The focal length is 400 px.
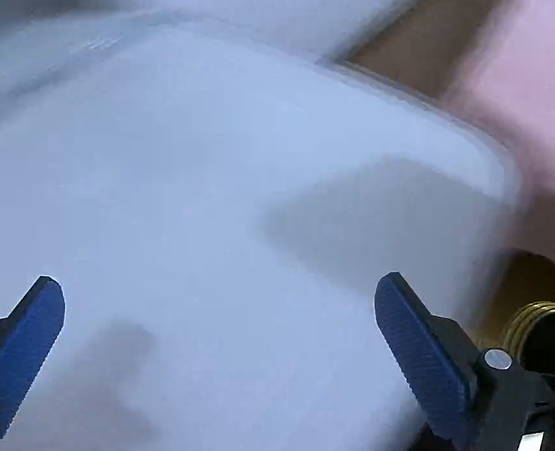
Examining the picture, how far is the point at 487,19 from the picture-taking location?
5.697 ft

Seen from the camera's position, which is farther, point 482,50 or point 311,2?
point 311,2

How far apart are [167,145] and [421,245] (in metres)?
0.180

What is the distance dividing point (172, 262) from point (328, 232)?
0.289 feet

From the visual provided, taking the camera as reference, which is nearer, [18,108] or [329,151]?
[329,151]

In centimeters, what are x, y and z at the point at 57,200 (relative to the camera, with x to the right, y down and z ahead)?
(-14.6, -1.3, 23.7)

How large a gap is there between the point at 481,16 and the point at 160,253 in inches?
88.08

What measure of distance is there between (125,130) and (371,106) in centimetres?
18.9

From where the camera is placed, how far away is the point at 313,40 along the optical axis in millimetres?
1107

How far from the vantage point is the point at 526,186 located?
618mm

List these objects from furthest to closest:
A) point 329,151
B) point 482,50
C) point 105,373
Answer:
1. point 482,50
2. point 329,151
3. point 105,373

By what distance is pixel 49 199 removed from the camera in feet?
0.777

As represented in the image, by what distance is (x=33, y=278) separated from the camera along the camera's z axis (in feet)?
0.661

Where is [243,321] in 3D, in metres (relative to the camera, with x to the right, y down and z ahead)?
(-0.016, 0.048, 0.196)

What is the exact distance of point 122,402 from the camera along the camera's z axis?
6.59 inches

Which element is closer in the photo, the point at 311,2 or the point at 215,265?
the point at 215,265

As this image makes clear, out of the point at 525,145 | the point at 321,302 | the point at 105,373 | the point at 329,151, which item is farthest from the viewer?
the point at 525,145

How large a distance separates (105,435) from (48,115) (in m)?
0.262

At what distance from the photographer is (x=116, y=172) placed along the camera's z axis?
252 mm

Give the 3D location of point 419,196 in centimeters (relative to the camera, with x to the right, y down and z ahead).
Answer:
(9.1, -1.6, 24.2)

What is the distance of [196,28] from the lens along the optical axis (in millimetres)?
371

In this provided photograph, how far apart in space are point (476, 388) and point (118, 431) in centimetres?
15.6

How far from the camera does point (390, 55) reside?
4.762 feet
